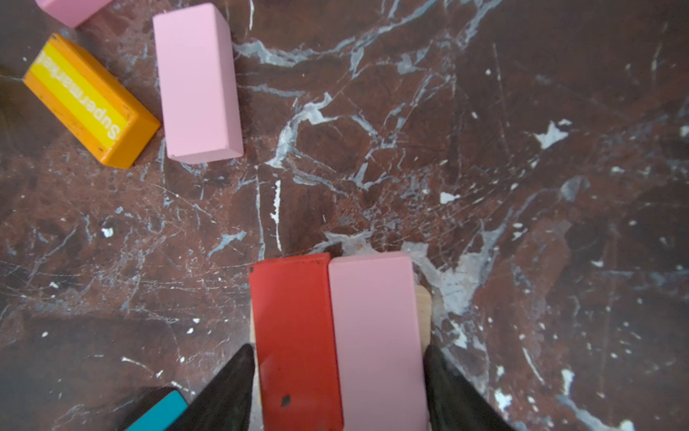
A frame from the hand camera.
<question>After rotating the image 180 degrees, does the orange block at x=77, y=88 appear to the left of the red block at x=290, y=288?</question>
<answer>No</answer>
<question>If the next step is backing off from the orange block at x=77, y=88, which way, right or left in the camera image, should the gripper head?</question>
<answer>Right</answer>
